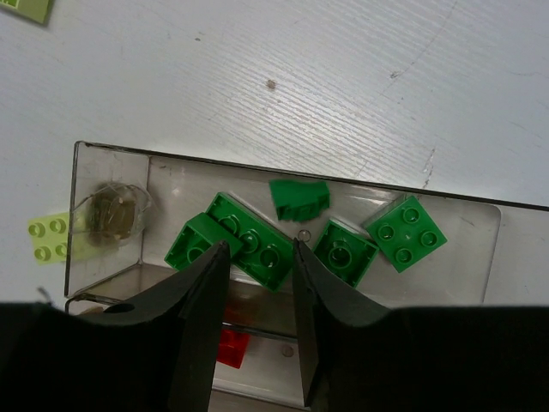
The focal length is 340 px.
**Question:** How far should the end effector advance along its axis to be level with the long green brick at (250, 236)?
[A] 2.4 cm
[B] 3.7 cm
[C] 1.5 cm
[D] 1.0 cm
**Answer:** [B] 3.7 cm

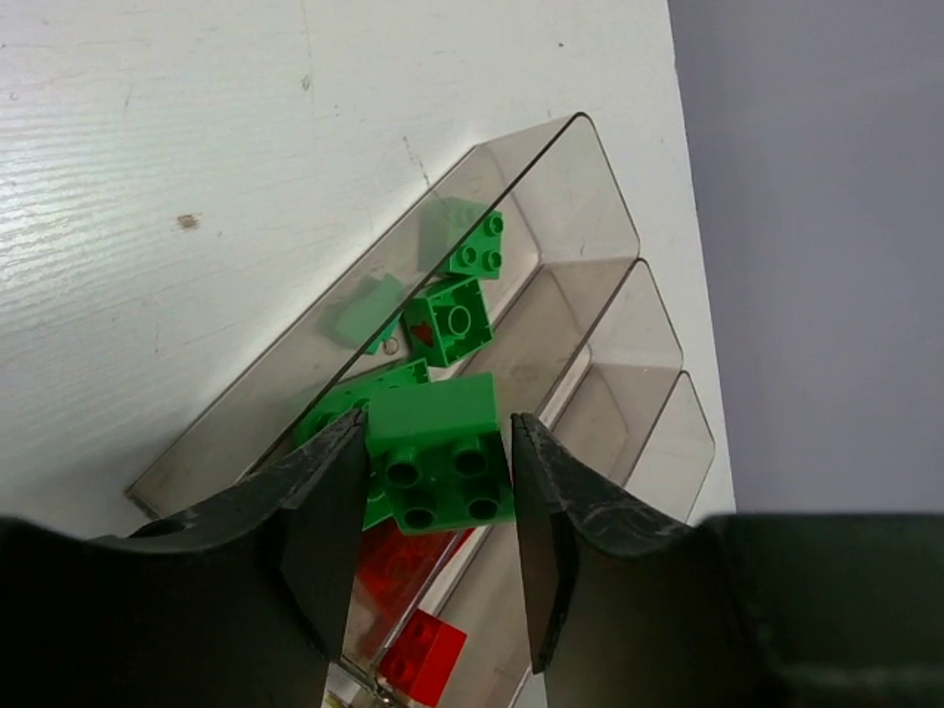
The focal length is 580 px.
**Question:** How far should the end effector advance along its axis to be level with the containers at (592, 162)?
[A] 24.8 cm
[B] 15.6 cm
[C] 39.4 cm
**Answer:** [B] 15.6 cm

